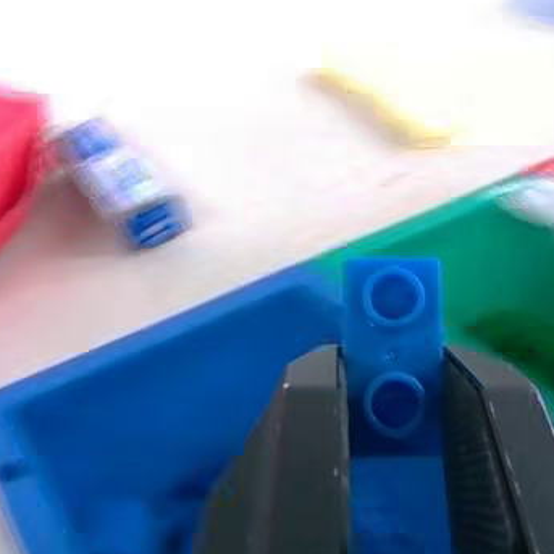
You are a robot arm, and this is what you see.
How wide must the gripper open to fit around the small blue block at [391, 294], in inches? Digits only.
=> 0.6
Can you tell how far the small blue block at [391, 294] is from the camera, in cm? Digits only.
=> 9.5
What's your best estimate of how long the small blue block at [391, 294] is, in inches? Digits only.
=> 1.1
